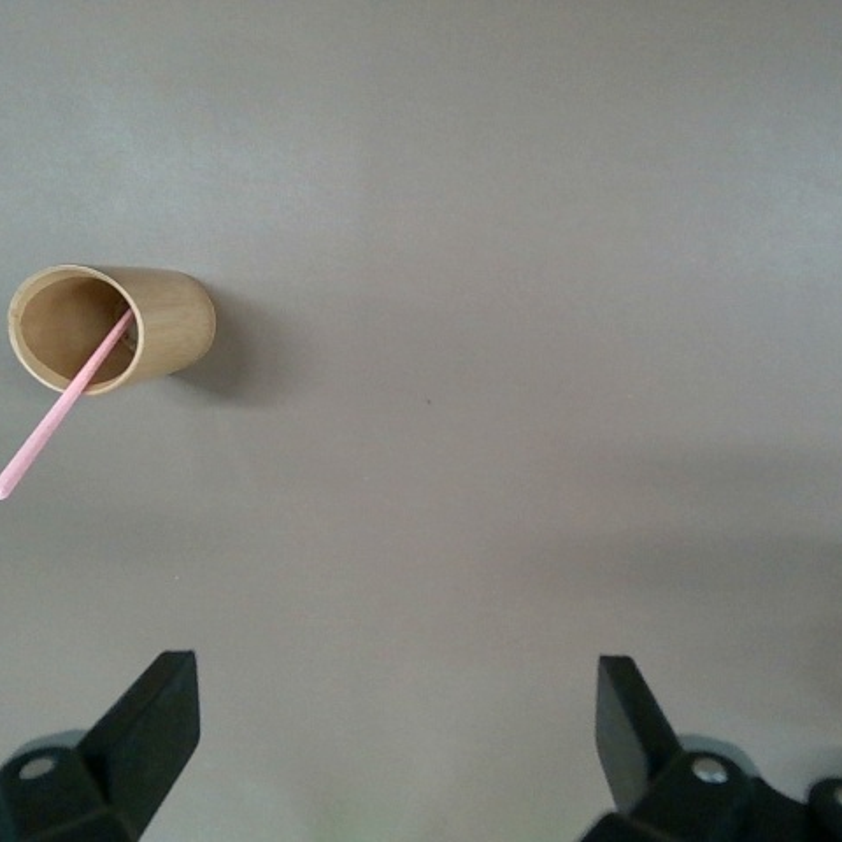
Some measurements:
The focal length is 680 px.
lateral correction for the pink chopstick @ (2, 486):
left 22 centimeters
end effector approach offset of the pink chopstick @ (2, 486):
19 centimeters
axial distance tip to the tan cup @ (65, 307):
31 centimeters
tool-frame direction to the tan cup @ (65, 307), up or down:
up
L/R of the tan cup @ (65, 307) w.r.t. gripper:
left
